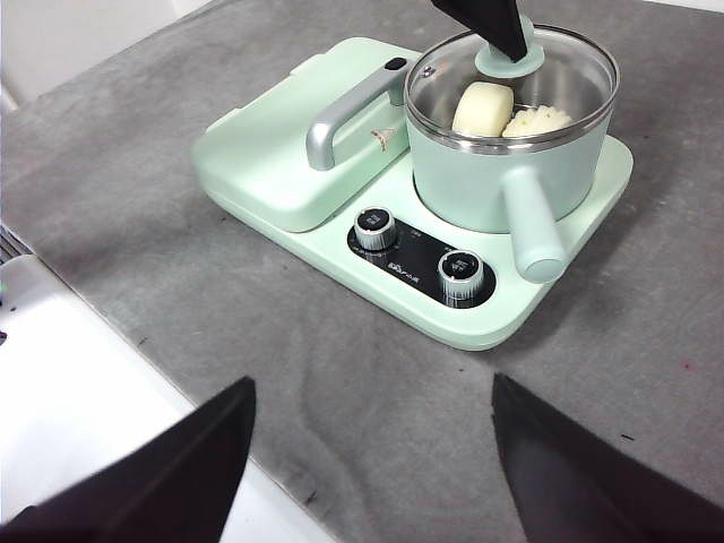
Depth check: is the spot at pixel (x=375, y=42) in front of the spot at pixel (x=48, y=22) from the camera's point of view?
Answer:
Yes.
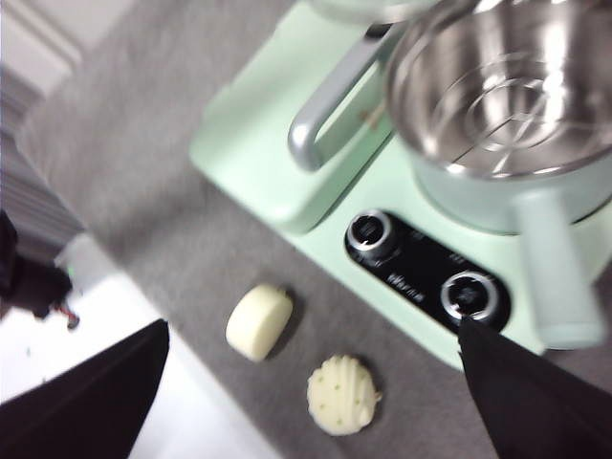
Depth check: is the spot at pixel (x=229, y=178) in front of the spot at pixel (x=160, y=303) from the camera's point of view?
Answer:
Yes.
